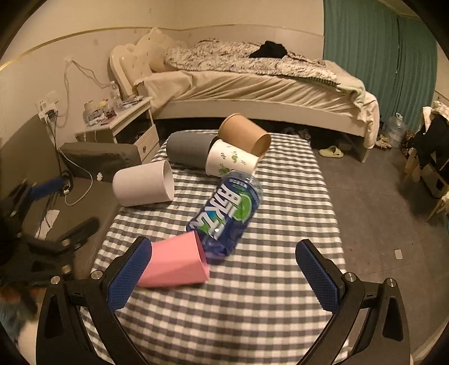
> Output the position of the blue labelled bottle relative to the camera: x, y, z in centimeters, axes x right, y down, z forward.
(0.4, 2.9, 20.0)
